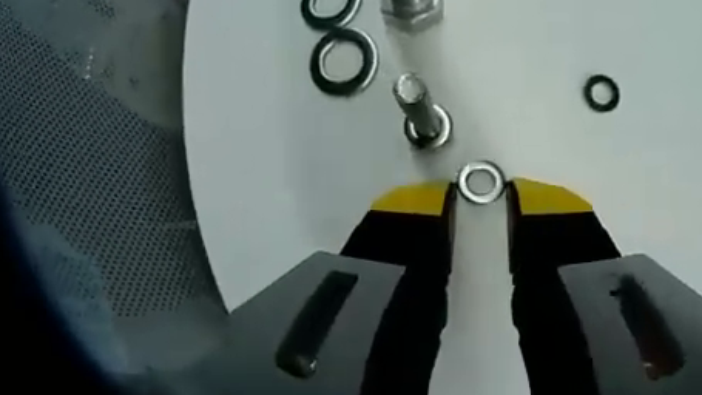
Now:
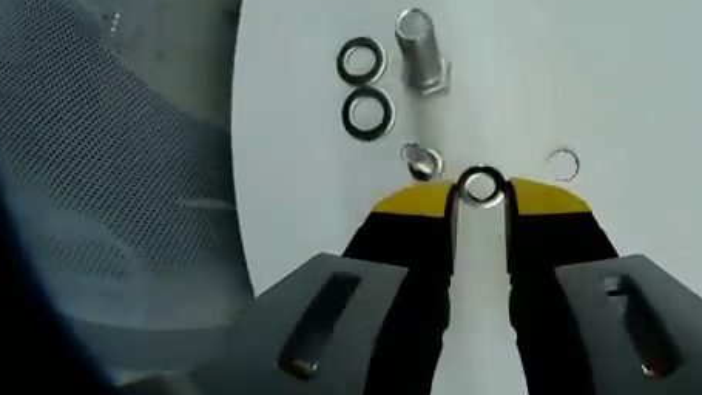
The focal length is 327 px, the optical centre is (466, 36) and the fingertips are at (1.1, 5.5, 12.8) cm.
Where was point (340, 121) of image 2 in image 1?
[308, 75]
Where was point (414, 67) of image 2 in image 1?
out of view
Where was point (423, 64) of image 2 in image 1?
out of view
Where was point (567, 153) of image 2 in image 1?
[603, 80]
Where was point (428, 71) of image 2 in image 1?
out of view
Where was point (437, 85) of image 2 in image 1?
[428, 11]
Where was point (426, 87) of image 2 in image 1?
[414, 14]
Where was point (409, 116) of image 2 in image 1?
[395, 55]
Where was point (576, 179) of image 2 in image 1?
[617, 110]
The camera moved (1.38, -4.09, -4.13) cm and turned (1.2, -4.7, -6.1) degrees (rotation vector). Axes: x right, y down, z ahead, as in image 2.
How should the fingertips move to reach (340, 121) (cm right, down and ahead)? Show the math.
Match in image 1: (308, 75)
Lens distortion: too large to triangulate
Depth ≈ 20.0 cm
Right of the camera ≈ -8.4 cm
Down from the camera ≈ 5.6 cm
Offset = (right, down, depth) - fingertips = (-8.4, 5.6, 20.0) - (1.1, 5.5, 12.8) = (-9.5, 0.1, 7.2) cm
Between the fingers? no
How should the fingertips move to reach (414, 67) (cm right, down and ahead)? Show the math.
Match in image 1: out of view, so can't triangulate
Depth ≈ 18.0 cm
Right of the camera = (x - centre x) · depth / focal length = (414 - 466) · 18.0 / 327 = -2.9 cm
Down from the camera = (y - centre y) · depth / focal length = (67 - 36) · 18.0 / 327 = 1.7 cm
Offset = (right, down, depth) - fingertips = (-2.9, 1.7, 18.0) - (1.1, 5.5, 12.8) = (-4.0, -3.8, 5.2) cm
Between the fingers? no
